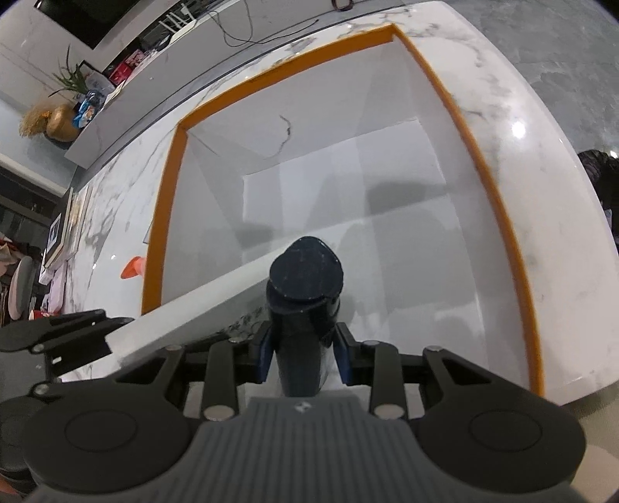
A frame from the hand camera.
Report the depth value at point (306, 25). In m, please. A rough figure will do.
1.17 metres.
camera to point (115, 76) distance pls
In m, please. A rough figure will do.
I'd say 1.48 metres.
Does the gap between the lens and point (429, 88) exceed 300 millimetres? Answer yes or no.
No.
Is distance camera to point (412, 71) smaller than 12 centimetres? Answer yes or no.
No.
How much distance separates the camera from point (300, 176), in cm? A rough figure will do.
Somewhere near 30 centimetres.
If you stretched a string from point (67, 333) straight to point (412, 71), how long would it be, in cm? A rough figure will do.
30 centimetres
